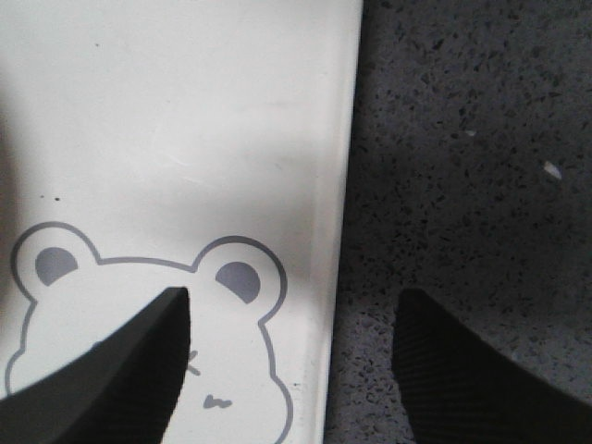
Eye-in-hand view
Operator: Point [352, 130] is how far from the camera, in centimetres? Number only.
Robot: 16
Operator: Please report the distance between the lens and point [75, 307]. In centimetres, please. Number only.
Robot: 18
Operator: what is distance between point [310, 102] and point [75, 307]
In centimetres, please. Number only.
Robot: 12
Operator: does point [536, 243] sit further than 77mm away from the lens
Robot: yep
